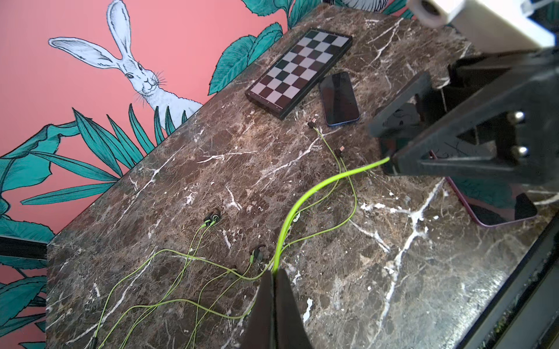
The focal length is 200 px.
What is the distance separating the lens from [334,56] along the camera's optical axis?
19.73 inches

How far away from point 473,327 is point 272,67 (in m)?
0.60

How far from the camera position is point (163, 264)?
0.41 metres

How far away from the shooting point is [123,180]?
572 mm

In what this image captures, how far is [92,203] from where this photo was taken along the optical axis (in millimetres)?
597

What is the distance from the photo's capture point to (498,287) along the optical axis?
246 mm

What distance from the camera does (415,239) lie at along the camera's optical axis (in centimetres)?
29.5

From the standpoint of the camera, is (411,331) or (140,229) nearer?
(411,331)

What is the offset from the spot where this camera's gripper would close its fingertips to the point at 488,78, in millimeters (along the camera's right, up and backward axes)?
(150, 110, -42)

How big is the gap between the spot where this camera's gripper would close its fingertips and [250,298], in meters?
0.28

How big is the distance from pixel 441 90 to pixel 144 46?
612 mm

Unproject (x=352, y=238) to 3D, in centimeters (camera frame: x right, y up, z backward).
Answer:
(12.7, -10.6, -32.2)

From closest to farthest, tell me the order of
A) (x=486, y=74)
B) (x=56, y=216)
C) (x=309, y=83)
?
(x=486, y=74) < (x=309, y=83) < (x=56, y=216)

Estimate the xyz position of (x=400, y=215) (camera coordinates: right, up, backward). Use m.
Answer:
(0.203, -0.070, -0.316)

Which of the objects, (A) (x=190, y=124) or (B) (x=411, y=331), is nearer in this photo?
(B) (x=411, y=331)

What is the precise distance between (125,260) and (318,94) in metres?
0.58

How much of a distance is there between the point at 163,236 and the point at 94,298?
0.18 m

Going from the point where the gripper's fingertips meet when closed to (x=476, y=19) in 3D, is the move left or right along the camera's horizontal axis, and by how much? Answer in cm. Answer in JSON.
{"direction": "right", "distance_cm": 14.1}

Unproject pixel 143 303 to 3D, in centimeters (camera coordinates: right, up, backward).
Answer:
(-25.5, -24.5, -38.0)

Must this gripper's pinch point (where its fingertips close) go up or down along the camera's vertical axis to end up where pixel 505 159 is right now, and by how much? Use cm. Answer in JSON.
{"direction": "up", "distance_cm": 5.6}

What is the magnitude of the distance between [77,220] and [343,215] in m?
0.71

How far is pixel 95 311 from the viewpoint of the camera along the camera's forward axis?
0.40 metres

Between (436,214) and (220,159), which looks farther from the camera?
(220,159)

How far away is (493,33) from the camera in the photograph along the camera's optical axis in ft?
0.45

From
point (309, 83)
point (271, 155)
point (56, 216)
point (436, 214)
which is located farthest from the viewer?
point (56, 216)

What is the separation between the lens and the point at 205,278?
36.6 cm

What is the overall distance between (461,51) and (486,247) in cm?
38.7
